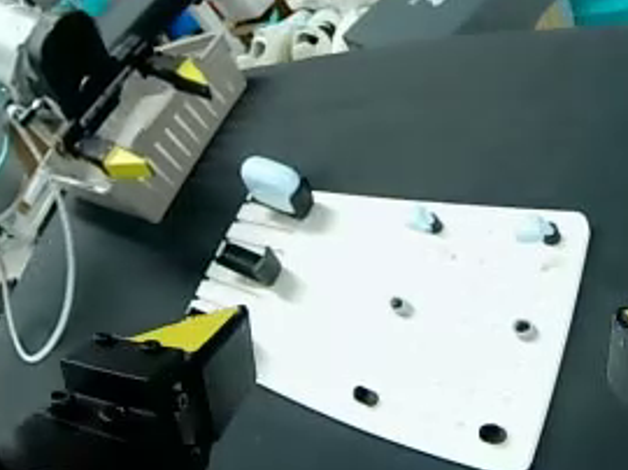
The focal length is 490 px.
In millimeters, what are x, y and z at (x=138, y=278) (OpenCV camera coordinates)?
(-192, 52, 512)

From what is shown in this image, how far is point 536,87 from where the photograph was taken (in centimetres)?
33.8

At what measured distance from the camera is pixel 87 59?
1.285 feet

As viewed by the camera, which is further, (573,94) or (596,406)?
(573,94)

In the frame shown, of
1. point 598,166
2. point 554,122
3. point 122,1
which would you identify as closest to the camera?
point 598,166

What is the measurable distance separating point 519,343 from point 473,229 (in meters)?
0.085

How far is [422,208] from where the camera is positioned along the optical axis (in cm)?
31.1

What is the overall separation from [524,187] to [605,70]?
0.120 meters

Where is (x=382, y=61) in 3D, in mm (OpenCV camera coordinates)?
(66, -174, 469)

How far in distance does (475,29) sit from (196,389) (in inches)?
28.57

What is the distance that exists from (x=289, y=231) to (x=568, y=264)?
0.718 feet

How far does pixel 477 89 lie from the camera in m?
0.372

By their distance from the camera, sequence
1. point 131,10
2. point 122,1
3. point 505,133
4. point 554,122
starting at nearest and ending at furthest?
1. point 554,122
2. point 505,133
3. point 131,10
4. point 122,1

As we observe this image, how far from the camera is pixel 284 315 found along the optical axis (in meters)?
0.355

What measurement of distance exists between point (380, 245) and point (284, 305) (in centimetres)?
8.4

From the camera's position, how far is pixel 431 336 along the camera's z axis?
28.1cm

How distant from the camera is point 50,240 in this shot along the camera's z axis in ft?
2.395

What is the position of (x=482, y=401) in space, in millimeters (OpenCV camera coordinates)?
(84, 93, 243)

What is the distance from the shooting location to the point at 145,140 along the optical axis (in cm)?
50.8

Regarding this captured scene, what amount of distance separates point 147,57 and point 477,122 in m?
0.306

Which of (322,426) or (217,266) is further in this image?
(217,266)

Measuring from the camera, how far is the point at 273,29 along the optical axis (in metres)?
1.044

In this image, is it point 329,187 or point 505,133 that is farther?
point 329,187
